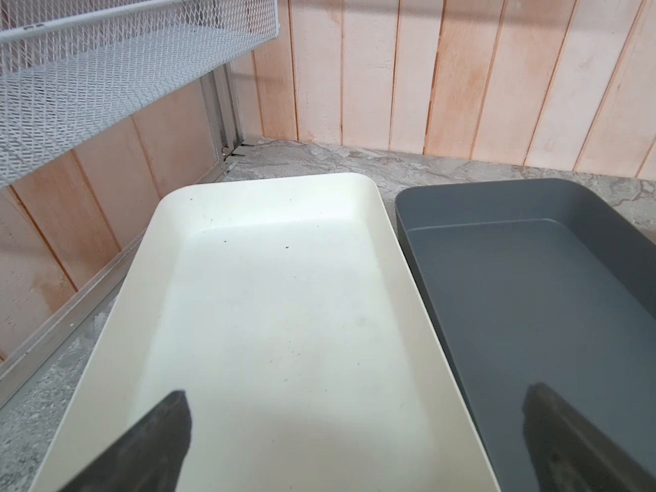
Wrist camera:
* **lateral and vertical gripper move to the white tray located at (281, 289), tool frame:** Left by 6 centimetres, down by 8 centimetres.
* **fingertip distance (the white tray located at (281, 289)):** 18 centimetres.
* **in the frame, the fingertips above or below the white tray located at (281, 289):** Below.
